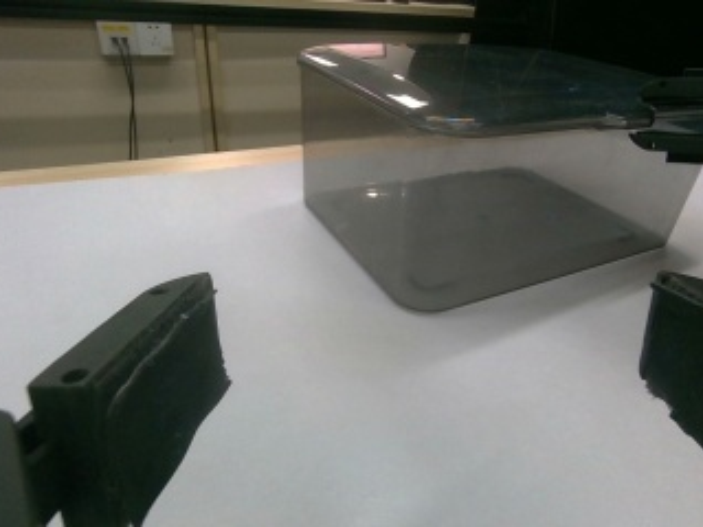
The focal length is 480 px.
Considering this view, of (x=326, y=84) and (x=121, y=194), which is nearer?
(x=326, y=84)

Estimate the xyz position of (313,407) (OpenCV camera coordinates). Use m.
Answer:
(-0.015, 0.058, 0.192)

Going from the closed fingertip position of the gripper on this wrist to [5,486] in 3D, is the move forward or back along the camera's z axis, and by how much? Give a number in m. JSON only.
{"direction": "back", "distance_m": 0.062}

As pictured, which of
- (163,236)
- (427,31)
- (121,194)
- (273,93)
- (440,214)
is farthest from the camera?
(273,93)

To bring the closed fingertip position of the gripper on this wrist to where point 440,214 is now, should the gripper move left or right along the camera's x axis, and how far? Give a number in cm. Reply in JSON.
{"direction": "right", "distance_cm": 2.4}

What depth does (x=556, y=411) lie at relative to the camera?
0.636ft

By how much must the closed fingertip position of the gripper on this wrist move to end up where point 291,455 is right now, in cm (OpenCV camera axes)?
(-3.8, 6.2, 6.1)

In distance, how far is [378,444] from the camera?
178mm

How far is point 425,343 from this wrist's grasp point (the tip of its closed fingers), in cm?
11.9

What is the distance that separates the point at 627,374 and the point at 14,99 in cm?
144.5

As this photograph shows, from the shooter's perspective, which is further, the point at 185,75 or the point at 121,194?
the point at 185,75

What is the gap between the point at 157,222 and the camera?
31.4 centimetres

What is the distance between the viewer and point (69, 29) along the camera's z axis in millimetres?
1181

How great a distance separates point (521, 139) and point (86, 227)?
0.262 m

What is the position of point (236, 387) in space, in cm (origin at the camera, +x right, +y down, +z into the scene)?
(-4.7, 5.1, 19.9)

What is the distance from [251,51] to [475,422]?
1.460 m

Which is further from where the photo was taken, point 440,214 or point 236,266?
point 236,266

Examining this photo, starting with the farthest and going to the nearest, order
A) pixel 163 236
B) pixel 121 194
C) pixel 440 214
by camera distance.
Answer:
pixel 121 194
pixel 163 236
pixel 440 214

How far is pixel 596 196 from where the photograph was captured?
0.837 feet

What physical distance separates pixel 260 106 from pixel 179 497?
4.905 feet

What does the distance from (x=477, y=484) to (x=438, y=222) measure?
0.110 m

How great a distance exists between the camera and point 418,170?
210 millimetres

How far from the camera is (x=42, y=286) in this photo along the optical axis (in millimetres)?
253

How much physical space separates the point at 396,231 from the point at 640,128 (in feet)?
0.455

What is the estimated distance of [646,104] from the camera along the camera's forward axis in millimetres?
238

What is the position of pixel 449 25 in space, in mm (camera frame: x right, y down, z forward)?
(264, -641, 1265)

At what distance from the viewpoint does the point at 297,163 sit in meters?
0.413
